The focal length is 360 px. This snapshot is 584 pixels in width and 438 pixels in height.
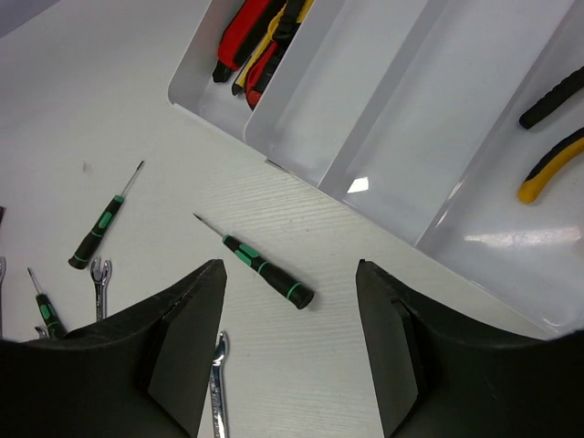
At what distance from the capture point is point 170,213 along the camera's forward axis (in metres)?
0.368

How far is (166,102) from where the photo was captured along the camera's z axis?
1.272ft

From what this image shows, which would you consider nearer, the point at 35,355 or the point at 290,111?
the point at 35,355

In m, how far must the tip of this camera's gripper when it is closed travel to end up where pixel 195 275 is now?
0.041

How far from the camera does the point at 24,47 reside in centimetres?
53.0

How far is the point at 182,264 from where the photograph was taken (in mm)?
354

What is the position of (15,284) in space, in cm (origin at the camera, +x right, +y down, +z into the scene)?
(-36.7, 8.9, 47.7)

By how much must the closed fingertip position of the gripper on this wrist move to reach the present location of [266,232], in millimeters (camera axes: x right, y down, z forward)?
(-19, -8, 167)

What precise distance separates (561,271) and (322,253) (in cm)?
15.9

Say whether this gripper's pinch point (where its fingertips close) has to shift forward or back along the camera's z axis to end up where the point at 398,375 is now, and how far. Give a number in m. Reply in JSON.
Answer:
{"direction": "back", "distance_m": 0.061}

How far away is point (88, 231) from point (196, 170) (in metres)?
0.171

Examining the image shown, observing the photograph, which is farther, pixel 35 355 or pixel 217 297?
pixel 217 297

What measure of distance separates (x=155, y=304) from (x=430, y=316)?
7.0 centimetres

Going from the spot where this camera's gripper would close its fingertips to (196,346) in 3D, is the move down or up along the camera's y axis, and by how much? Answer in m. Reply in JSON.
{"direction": "down", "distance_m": 0.018}

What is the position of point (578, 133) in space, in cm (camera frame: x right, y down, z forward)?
(17.4, -5.0, 21.3)

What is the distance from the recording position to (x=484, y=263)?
0.238 metres

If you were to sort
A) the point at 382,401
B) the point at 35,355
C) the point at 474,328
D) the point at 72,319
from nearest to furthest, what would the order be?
the point at 35,355 < the point at 474,328 < the point at 382,401 < the point at 72,319

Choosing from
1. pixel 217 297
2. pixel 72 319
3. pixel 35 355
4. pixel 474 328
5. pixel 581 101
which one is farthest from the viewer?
pixel 72 319

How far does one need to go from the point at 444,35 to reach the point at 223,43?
196 mm

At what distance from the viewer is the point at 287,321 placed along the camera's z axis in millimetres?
298

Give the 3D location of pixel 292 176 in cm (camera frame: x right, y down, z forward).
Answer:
(0.3, -3.5, 31.0)

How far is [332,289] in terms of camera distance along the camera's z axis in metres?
0.284

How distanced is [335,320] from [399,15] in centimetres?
24.6

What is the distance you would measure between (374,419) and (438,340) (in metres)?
0.234

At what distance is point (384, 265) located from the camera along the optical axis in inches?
10.58

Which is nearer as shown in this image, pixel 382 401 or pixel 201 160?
pixel 382 401

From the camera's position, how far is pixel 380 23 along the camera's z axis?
0.287 metres
